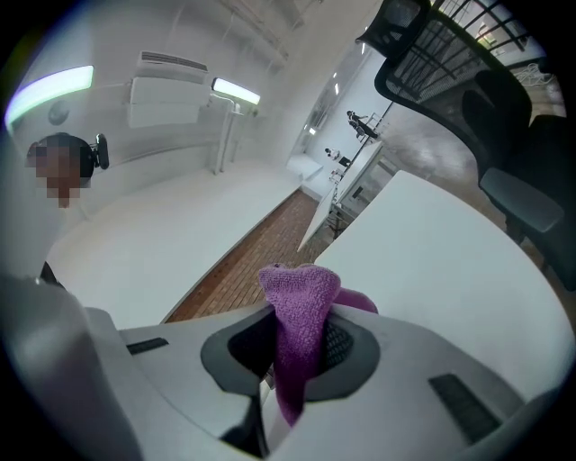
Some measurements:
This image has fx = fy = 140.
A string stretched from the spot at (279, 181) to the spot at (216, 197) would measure 6 feet.
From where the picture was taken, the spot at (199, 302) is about 3 feet away.
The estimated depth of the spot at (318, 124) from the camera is 17 feet.
